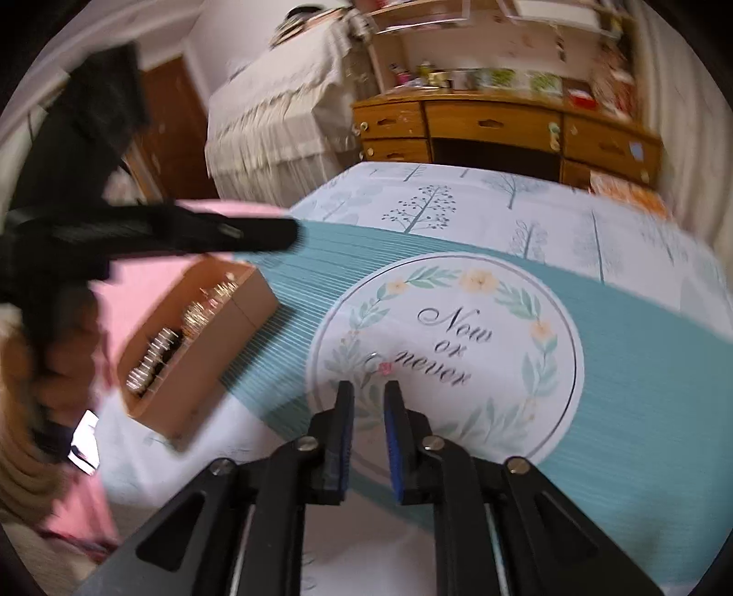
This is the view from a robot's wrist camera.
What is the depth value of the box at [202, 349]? 20.0 cm.
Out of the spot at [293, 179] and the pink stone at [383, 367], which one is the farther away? The spot at [293, 179].
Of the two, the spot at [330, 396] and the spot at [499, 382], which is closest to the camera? The spot at [499, 382].
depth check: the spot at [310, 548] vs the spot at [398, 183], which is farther The spot at [398, 183].
